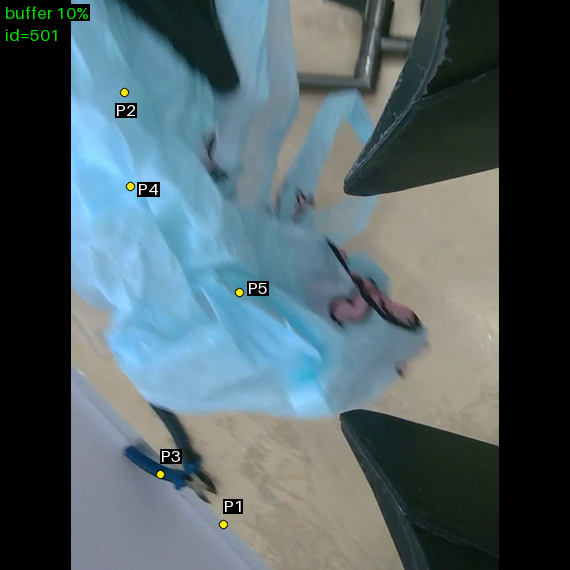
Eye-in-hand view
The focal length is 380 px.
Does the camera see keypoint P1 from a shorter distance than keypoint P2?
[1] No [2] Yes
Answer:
1
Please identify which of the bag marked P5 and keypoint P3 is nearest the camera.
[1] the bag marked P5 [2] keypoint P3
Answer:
1
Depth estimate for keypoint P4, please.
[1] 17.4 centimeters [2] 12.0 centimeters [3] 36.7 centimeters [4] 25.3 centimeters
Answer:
2
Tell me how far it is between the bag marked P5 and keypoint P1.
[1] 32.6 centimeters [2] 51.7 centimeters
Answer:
2
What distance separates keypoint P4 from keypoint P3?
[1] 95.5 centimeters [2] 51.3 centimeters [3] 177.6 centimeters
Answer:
2
